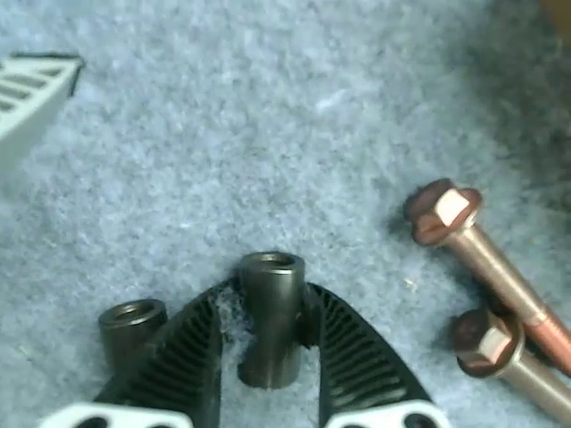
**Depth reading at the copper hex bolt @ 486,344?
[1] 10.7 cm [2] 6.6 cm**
[1] 10.7 cm

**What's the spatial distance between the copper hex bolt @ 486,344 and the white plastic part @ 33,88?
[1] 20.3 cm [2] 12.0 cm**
[2] 12.0 cm

